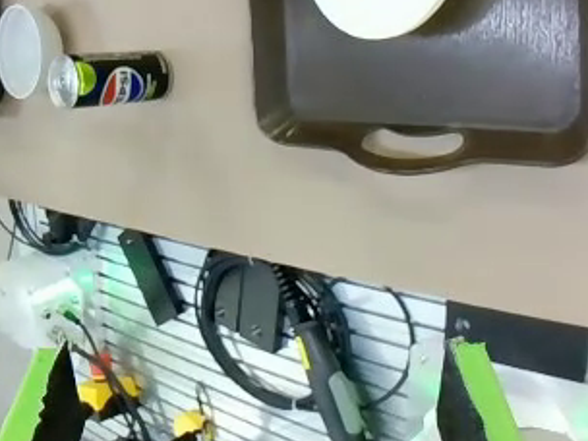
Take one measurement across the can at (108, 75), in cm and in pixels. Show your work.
Actual span ≈ 4.7 cm
Edge pixels: (108, 55), (110, 106)
Span in the image = √((110 − 108)² + (106 − 55)²) = 51 px
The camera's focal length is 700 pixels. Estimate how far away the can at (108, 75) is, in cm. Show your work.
Distance from the camera = focal length × actual span / span in the image = 700 × 4.7 / 51 = 64.5 cm
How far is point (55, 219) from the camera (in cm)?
109.8
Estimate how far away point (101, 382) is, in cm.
107.0
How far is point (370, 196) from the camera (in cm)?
55.9
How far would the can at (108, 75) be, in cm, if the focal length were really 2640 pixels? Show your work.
Distance from the camera = focal length × actual span / span in the image = 2640 × 4.7 / 51 = 243.3 cm
